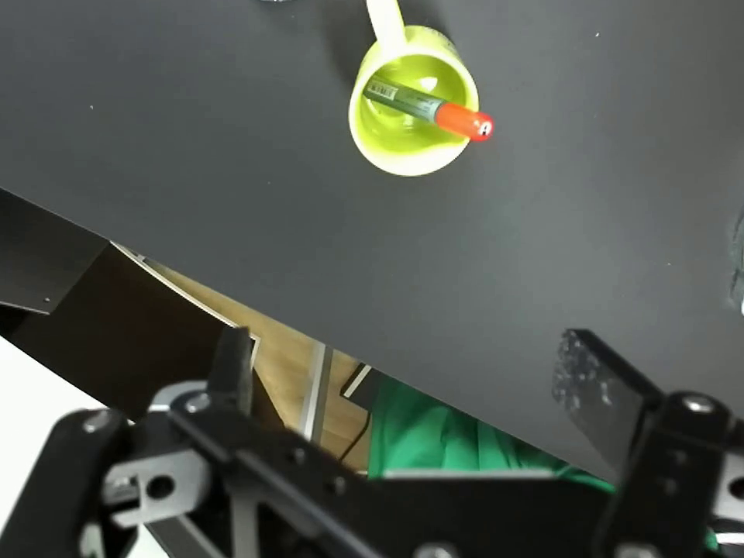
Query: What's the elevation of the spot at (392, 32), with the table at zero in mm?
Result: 72mm
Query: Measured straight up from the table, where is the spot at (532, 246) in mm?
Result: 0mm
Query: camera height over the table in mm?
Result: 493mm
